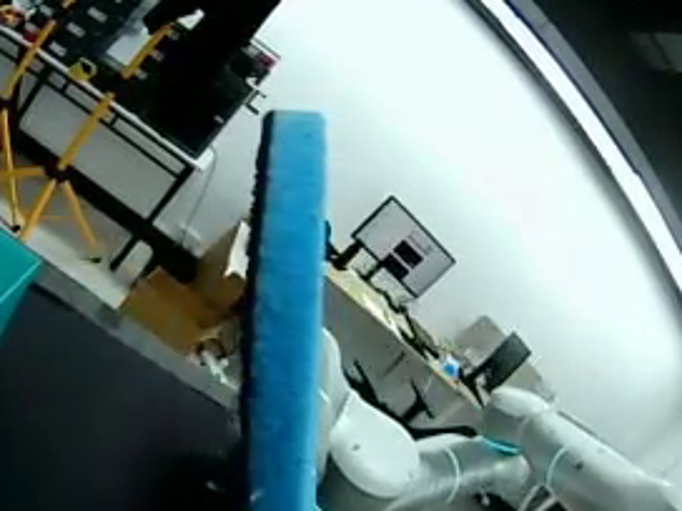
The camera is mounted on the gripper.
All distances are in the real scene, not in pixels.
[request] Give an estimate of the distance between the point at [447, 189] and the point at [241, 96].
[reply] I'd say 1.41 meters.
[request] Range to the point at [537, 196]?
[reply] 3.39 meters.
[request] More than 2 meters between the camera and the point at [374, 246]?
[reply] Yes
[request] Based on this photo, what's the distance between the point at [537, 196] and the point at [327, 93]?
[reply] Around 1.51 meters.
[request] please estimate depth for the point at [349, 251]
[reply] The camera is 3.08 meters from the point at [349, 251].
